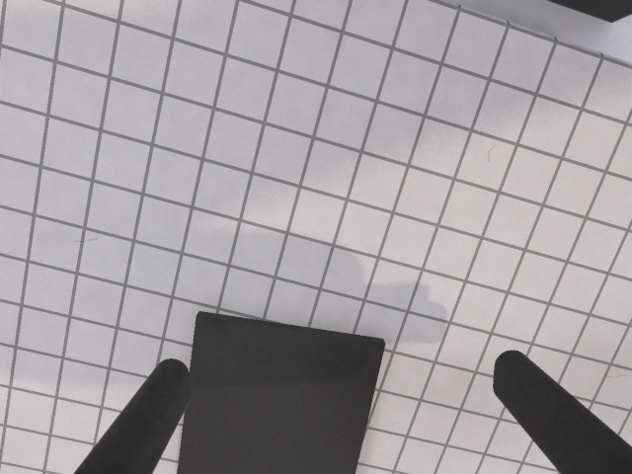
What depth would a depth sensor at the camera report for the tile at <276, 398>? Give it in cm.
around 16.6cm
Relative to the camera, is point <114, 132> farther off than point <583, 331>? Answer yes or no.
no
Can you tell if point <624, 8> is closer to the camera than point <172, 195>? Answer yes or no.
no
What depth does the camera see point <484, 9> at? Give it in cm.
around 71.8cm
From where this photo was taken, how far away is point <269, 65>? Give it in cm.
around 14.2cm
